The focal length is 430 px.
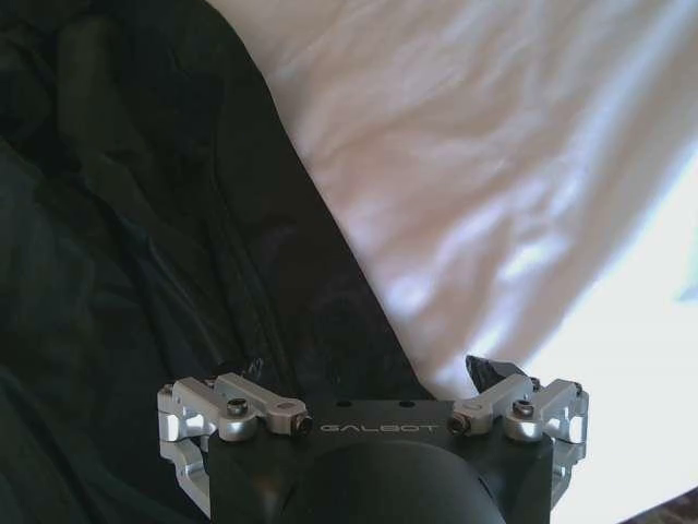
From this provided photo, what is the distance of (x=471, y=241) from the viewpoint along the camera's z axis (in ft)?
0.844

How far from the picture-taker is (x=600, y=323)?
225mm

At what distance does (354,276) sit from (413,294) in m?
0.039

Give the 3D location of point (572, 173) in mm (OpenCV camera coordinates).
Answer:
(133, -54, 248)

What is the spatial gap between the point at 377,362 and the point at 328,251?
0.078m

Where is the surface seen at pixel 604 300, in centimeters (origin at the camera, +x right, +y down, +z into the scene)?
(13.9, 1.9, 22.6)

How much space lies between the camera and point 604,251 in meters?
0.231

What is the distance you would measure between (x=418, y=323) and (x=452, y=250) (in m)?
0.049

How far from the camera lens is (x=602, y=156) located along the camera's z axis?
0.806ft

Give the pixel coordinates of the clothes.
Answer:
(132, 218)

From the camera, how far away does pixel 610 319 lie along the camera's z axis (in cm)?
22.4

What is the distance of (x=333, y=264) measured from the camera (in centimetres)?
27.5

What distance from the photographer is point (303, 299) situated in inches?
10.48

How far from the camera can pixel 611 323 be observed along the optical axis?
22.4 centimetres
